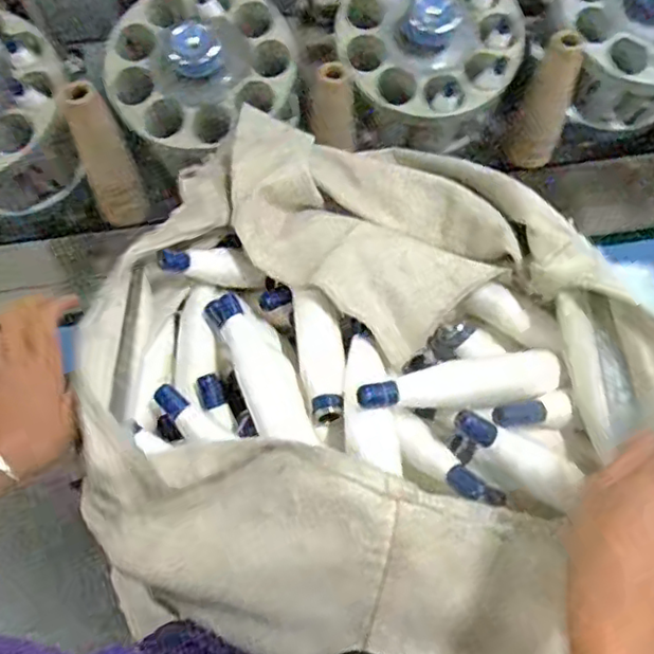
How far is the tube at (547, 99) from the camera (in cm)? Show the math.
Edge pixels: (572, 32), (520, 169)
True size ~ 21.3 cm
Size in pixels = sqrt((572 - 520)**2 + (169 - 32)**2) = 147 px
Focal length ~ 650 px
Distance from the camera = focal length * true size / size in pixels = 650 * 21.3 / 147 = 94.2 cm
